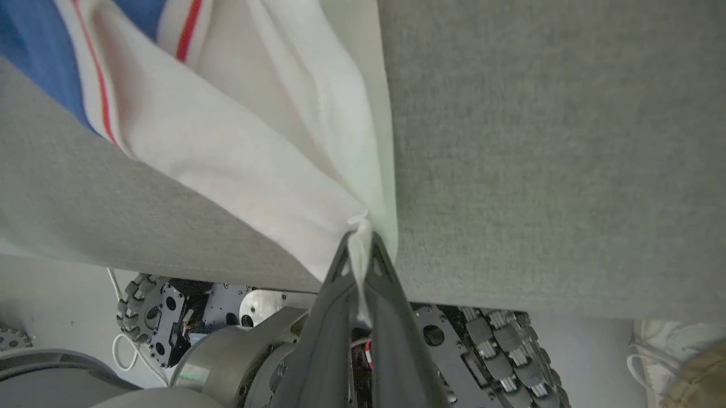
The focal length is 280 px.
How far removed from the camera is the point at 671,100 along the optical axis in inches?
2.85
